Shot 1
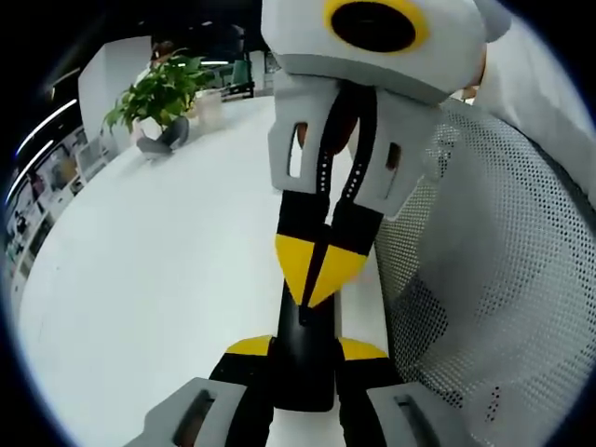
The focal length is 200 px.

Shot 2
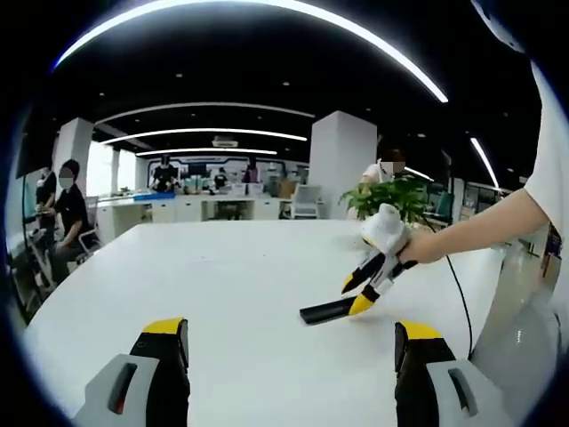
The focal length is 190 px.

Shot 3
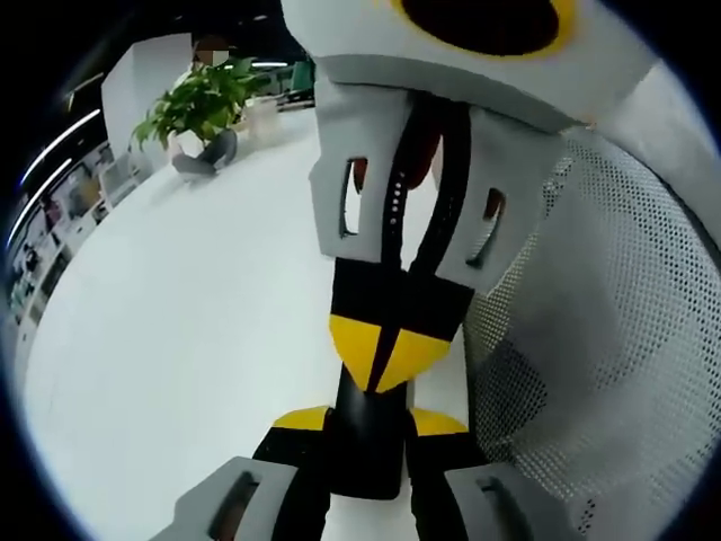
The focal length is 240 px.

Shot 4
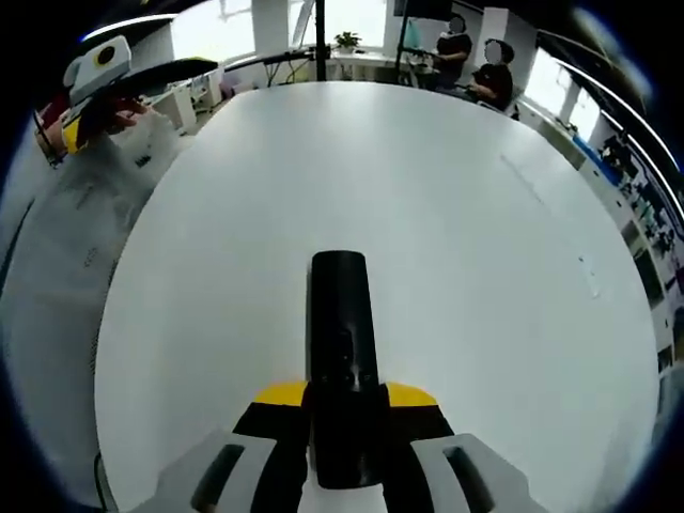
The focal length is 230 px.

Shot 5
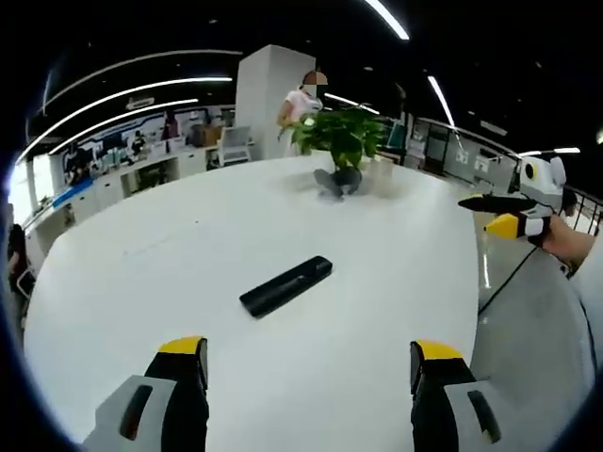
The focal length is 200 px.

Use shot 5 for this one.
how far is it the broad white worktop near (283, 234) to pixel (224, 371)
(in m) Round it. 0.28
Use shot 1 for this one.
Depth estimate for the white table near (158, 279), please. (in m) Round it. 0.16
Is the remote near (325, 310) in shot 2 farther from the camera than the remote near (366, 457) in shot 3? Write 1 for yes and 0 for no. 1
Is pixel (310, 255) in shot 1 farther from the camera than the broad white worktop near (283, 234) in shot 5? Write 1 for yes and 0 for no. 0
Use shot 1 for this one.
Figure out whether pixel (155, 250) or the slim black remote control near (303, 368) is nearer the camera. slim black remote control near (303, 368)
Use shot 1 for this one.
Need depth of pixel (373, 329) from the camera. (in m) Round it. 0.13
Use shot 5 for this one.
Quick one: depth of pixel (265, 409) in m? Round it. 0.14
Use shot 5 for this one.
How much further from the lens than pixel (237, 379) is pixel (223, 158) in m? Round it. 2.03
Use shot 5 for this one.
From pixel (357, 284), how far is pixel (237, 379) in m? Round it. 0.21
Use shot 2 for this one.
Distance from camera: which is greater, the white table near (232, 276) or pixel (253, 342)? white table near (232, 276)
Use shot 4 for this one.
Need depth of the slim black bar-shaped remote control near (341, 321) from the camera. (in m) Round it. 0.12
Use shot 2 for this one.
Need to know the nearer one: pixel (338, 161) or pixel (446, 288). pixel (446, 288)
